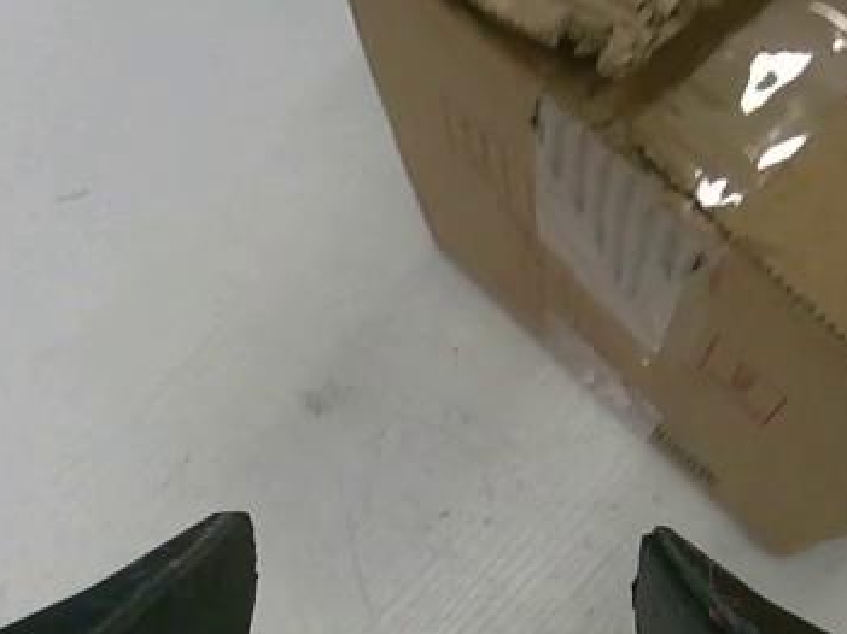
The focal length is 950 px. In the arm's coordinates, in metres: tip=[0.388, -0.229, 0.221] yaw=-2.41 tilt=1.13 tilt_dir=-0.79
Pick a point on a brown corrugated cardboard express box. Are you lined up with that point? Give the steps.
Brown corrugated cardboard express box: pixel (840, 208)
Spot straight below the gripper: (521, 617)
Error right in the picture ≈ 0.070 m
Error up in the picture ≈ 0.063 m
Picture right, in the arm's axes = (cos(yaw), sin(yaw)) = (cos(-2.41), sin(-2.41)) = (-0.744, -0.668)
Picture up, in the arm's axes = (-sin(yaw), cos(yaw)) = (0.668, -0.744)
Move = error right × picture right + error up × picture up = 0.070 × (-0.744, -0.668) + 0.063 × (0.668, -0.744) = (-0.010, -0.094) m
Goal = tip + move = (0.388, -0.229) + (-0.010, -0.094) = (0.378, -0.323) m
Distance to move = √((-0.010)² + (-0.094)²) = 0.095 m
Lined up (within 0.02 m)? 0.095 ≥ 0.02, so no
